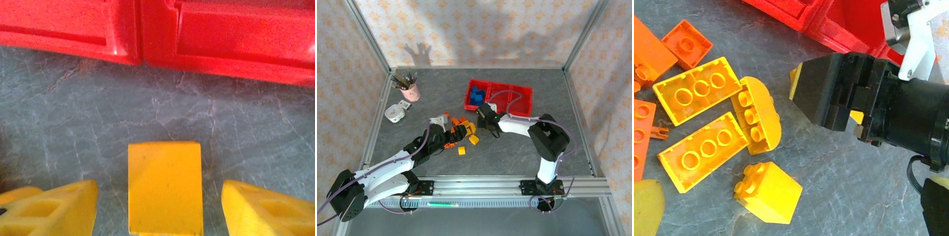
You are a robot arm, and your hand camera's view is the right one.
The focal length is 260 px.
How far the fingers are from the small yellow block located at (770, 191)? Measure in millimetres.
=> The fingertips are 114 millimetres from the small yellow block located at (770, 191).
